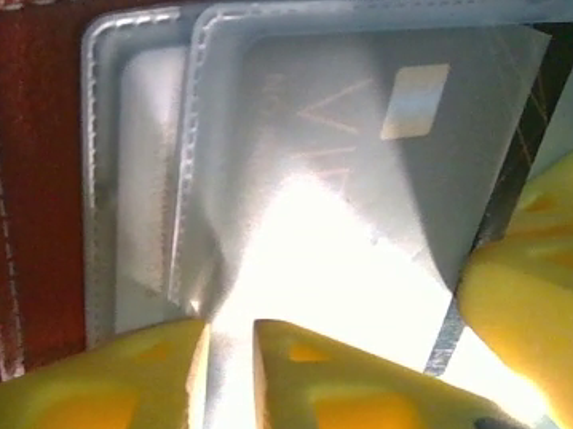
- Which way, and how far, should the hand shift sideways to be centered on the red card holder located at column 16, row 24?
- Left by 2.1 cm
